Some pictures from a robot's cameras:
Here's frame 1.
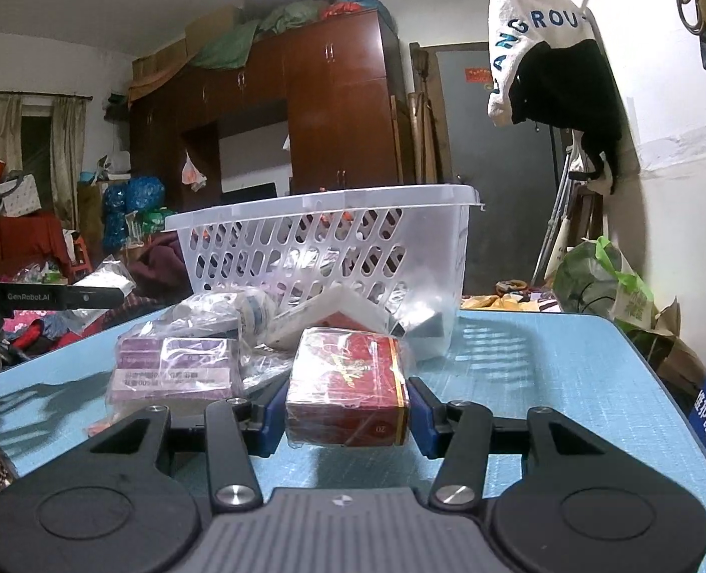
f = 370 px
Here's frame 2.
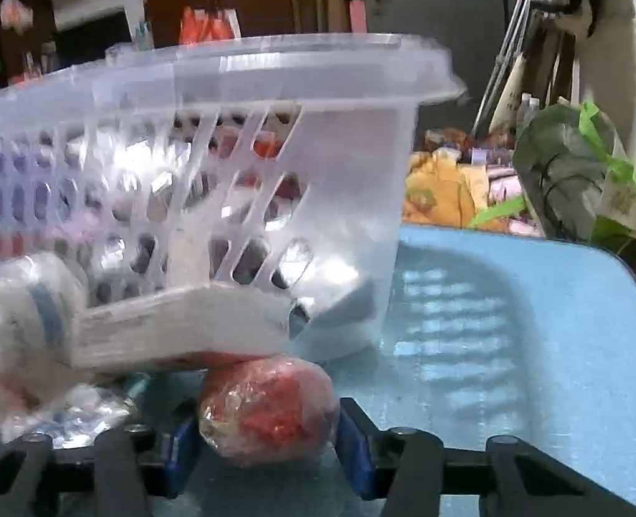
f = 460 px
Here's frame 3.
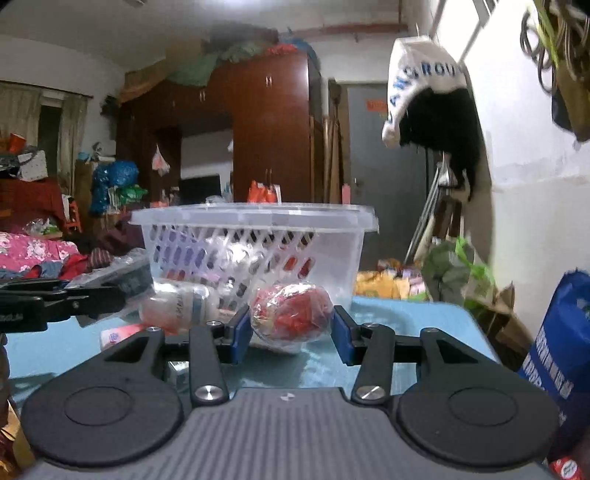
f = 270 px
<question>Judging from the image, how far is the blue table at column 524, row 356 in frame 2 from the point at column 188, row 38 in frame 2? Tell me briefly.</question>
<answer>I get 2.37m.</answer>
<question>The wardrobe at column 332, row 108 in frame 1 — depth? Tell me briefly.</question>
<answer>It's about 2.41m away.</answer>
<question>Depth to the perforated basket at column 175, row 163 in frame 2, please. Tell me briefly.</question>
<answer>Roughly 0.16m.</answer>
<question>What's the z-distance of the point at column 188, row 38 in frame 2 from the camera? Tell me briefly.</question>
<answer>Depth: 2.13m.</answer>
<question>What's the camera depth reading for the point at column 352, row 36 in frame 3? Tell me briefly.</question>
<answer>2.48m or so.</answer>
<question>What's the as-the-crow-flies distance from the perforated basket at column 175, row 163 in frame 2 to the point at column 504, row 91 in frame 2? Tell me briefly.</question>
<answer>It's about 1.67m.</answer>
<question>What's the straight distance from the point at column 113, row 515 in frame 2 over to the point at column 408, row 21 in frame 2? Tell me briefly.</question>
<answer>Somewhere around 2.63m.</answer>
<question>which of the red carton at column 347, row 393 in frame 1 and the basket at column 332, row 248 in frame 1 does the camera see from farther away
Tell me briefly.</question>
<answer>I think the basket.</answer>
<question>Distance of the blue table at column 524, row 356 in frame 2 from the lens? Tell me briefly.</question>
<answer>0.20m.</answer>
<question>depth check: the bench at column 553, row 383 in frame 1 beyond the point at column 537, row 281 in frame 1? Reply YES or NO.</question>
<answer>NO</answer>
